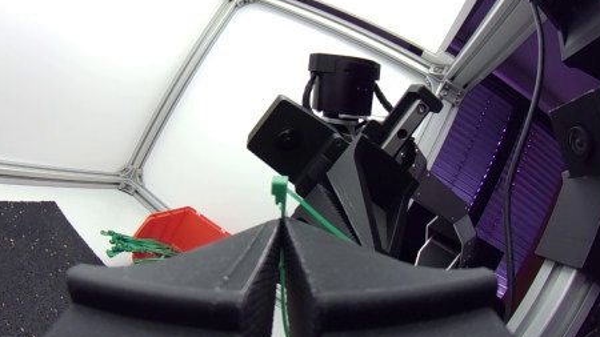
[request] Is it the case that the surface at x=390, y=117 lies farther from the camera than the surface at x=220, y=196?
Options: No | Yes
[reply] No
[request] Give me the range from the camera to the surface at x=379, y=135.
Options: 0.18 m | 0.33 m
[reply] 0.18 m
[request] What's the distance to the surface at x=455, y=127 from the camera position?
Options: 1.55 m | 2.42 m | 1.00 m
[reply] 2.42 m
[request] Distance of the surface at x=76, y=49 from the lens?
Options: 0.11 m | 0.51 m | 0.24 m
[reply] 0.51 m
